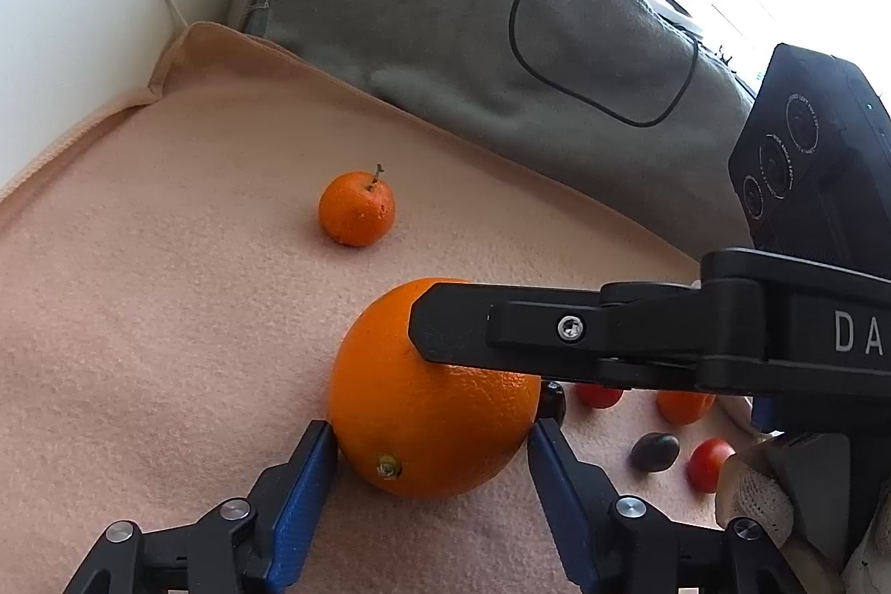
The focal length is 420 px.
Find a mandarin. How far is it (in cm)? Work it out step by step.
Position in the image: (357, 208)
Edges: (318, 220), (394, 199)
Size in the image = sqrt((394 - 318)**2 + (220 - 199)**2) = 79 px
Actual size ~ 3.7 cm
Distance from the camera = focal length * actual size / size in the image = 420 * 3.7 / 79 = 19.7 cm
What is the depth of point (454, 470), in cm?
10.3
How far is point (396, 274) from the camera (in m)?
0.195
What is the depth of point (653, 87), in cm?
26.0
